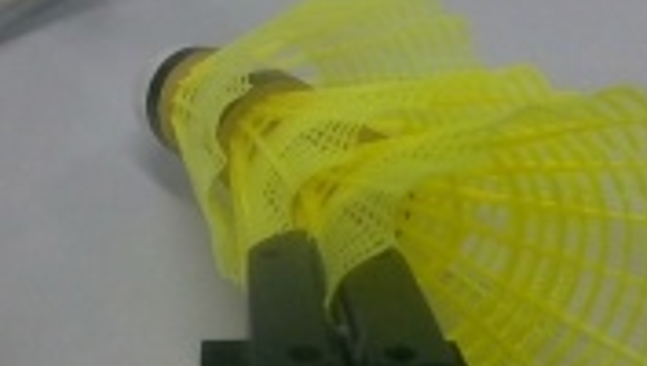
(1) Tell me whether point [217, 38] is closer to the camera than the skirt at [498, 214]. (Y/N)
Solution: N
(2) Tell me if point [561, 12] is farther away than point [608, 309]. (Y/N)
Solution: Y
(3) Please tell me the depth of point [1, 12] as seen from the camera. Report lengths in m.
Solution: 0.250m
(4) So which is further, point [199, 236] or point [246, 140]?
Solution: point [199, 236]
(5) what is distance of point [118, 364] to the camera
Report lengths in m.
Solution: 0.157m
